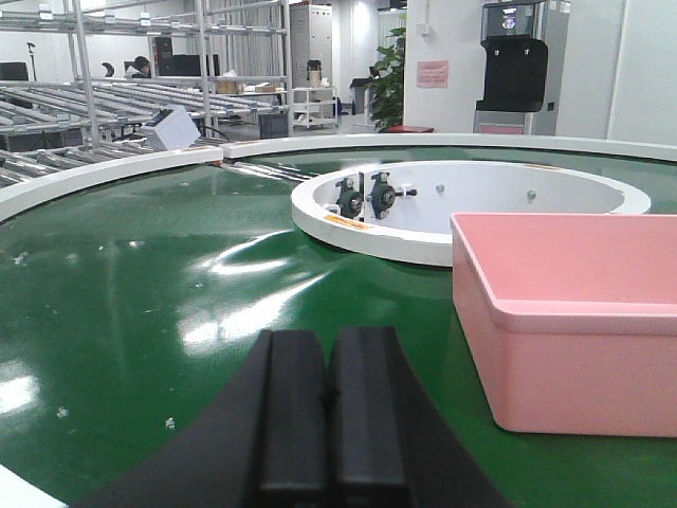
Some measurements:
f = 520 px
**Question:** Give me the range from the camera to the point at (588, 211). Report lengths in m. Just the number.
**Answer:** 0.958

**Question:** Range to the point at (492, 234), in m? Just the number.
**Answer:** 0.558

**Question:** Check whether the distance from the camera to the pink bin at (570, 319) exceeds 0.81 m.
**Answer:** No.

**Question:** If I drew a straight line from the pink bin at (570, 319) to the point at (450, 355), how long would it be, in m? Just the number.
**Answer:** 0.143

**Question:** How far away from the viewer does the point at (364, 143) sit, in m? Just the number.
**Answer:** 1.589

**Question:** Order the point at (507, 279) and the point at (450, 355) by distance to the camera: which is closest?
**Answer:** point at (450, 355)

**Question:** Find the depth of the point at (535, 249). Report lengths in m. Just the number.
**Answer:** 0.559

